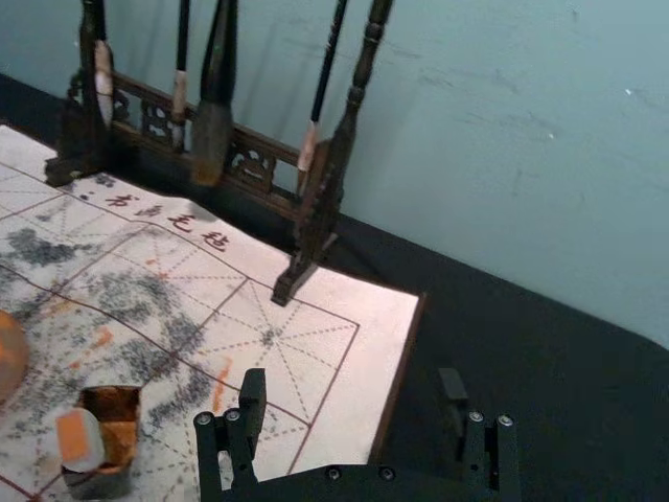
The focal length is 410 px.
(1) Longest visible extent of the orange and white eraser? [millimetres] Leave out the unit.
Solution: 23
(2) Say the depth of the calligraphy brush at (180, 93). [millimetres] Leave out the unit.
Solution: 326
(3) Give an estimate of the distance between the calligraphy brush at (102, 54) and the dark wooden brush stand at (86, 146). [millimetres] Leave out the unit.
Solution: 94
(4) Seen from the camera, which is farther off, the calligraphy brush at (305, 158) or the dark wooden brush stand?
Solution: dark wooden brush stand
